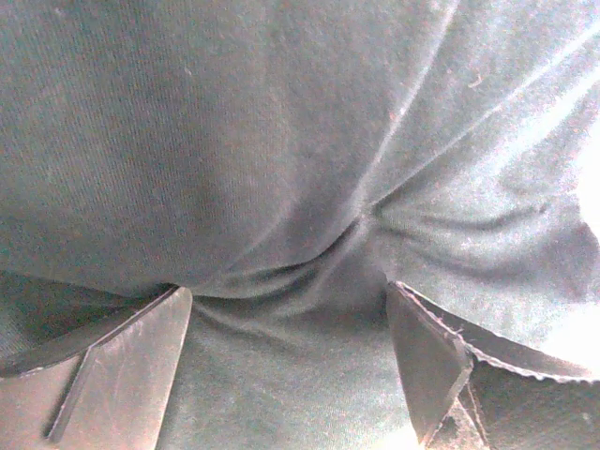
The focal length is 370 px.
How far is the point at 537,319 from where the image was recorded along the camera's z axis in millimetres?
169

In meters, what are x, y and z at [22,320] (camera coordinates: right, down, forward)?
(-0.094, 0.030, 0.120)

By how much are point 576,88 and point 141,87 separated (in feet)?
0.528

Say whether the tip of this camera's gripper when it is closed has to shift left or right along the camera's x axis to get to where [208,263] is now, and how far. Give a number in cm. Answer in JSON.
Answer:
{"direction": "left", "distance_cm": 2.6}

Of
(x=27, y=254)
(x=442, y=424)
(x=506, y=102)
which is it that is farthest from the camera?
(x=506, y=102)

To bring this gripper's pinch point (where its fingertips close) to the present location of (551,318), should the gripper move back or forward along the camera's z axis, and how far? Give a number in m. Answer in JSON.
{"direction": "forward", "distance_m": 0.024}

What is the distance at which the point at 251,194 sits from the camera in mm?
122

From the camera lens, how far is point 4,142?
0.098 meters

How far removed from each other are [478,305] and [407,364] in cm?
6.0

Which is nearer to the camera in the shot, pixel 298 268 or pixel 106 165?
pixel 106 165

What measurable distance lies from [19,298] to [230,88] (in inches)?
3.83

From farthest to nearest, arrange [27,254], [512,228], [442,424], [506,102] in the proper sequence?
[512,228], [506,102], [27,254], [442,424]

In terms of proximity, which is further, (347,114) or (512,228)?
(512,228)

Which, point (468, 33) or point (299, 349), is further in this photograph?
point (299, 349)

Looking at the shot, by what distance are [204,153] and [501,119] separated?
11.2 cm

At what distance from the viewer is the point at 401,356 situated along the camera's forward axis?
0.413 feet

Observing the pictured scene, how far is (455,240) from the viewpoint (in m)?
0.153

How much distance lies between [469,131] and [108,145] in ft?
0.408

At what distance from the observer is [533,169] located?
15.3 cm

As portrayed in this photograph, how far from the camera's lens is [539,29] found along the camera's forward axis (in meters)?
0.131

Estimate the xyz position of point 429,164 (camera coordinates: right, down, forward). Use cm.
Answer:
(4.7, -2.4, 13.9)

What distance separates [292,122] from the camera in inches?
4.75

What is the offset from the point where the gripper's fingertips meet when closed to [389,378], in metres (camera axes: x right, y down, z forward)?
(0.043, 0.039, 0.005)

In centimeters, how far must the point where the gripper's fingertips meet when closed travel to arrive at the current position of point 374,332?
4.1

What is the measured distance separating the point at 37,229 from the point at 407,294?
0.390 feet

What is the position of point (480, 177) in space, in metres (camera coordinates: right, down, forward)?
(0.070, -0.020, 0.146)

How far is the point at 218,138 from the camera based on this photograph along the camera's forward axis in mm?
114
